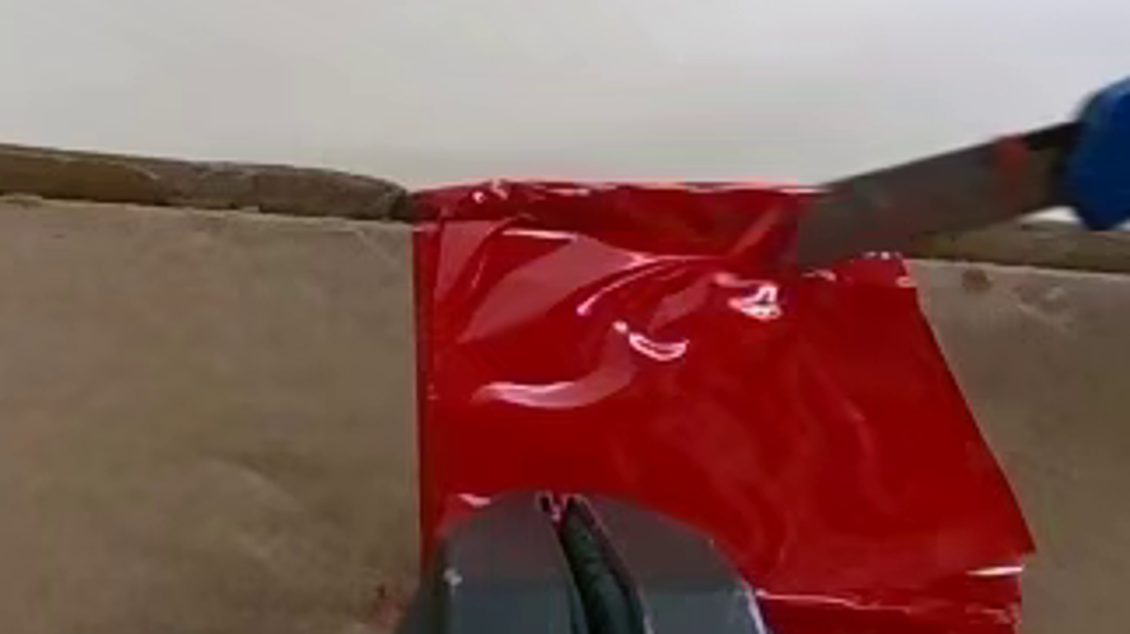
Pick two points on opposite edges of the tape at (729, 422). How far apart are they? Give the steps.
True size ≈ 5.2 cm
Endpoints: (420, 416), (976, 427)
Apparent size = √((976 − 420)² + (427 − 416)²) = 556 px
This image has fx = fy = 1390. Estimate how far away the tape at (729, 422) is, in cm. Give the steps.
Depth = focal length × true size / apparent size = 1390 × 5.2 / 556 = 13.0 cm
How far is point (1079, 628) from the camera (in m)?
0.115
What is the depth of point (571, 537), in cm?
9.3
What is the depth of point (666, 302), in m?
0.130
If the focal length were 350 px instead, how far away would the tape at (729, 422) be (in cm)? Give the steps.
Depth = focal length × true size / apparent size = 350 × 5.2 / 556 = 3.3 cm
